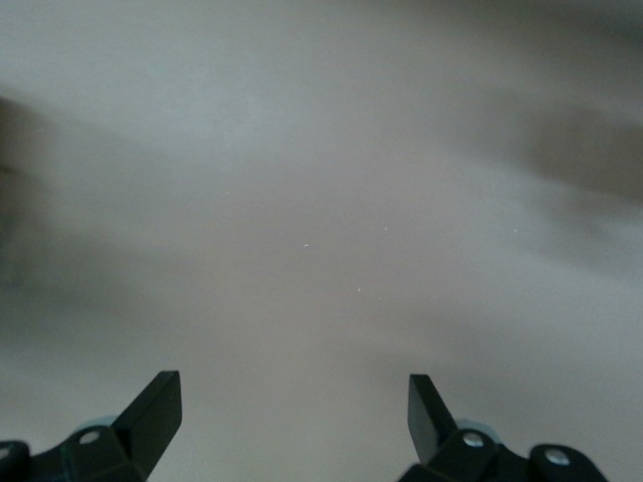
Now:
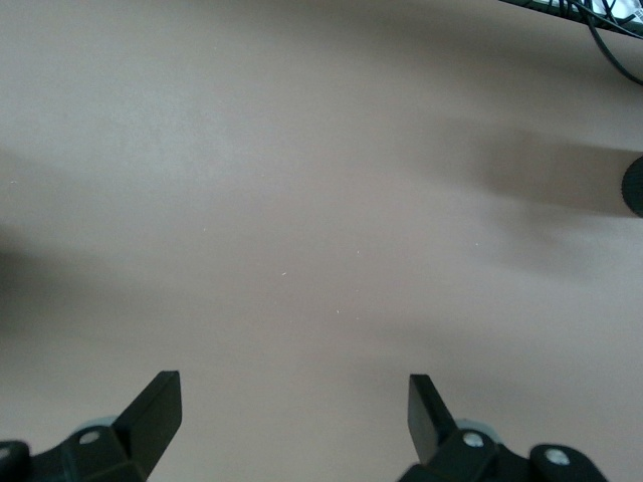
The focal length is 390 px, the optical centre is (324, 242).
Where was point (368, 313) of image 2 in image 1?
[390, 293]
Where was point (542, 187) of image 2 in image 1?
[594, 172]
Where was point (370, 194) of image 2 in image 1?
[403, 167]
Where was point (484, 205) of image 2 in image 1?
[527, 188]
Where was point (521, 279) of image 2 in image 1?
[560, 271]
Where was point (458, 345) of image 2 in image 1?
[483, 335]
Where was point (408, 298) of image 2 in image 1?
[434, 281]
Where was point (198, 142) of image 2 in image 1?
[226, 99]
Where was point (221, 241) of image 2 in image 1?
[243, 206]
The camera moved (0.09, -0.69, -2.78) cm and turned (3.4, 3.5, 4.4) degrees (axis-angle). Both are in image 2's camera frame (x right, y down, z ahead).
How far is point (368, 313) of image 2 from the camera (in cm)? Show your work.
In image 1: (390, 293)
Lens distortion: small
Corrected for the turn = (390, 293) rotated by (-3.4, -3.5, -4.4) degrees = (371, 312)
Disparity in x = 371 − 368 = 3 px, too small to triangulate
Depth ≈ 57.1 cm
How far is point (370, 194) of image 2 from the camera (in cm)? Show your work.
In image 1: (403, 167)
Lens distortion: small
Corrected for the turn = (403, 167) rotated by (-3.4, -3.5, -4.4) degrees = (373, 187)
Disparity in y = 187 − 194 = -7 px, too small to triangulate
Depth ≈ 55.9 cm
